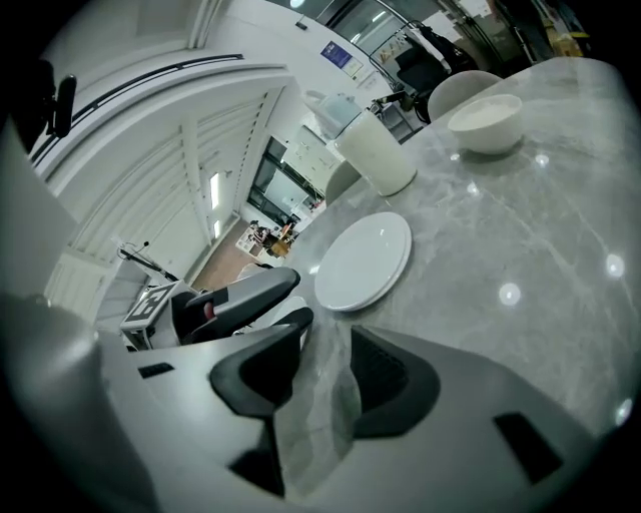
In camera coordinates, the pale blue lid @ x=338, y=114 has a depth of 170mm.
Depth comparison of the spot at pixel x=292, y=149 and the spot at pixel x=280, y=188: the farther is the spot at pixel x=280, y=188.
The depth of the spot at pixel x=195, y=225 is 3190mm.
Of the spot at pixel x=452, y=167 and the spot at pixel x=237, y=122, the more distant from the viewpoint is the spot at pixel x=237, y=122.
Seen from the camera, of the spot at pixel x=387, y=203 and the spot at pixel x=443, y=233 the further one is the spot at pixel x=387, y=203.
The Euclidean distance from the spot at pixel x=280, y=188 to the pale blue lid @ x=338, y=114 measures 4551mm.
